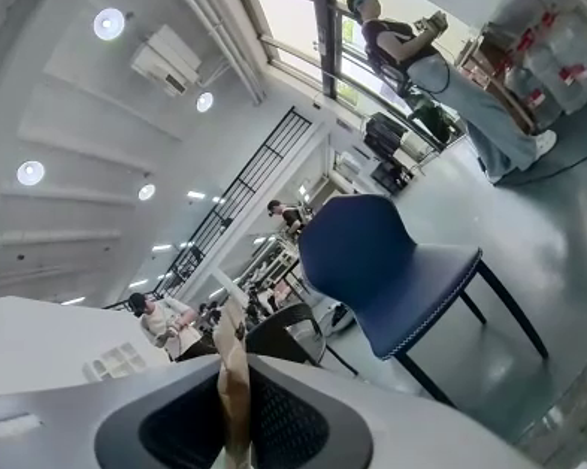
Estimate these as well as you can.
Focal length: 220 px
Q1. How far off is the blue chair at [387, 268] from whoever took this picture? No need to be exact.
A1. 0.9 m

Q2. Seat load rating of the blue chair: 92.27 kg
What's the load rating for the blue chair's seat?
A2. 92.27 kg

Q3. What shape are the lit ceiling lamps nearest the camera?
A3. They're round.

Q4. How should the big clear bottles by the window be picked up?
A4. Firm grip, keep them upright.

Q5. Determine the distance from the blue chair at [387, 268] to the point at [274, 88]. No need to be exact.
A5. 6.6 m

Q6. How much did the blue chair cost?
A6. I can't tell the blue chair's price from a photo.

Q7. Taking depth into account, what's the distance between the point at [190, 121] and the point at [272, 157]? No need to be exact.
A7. 2.7 m

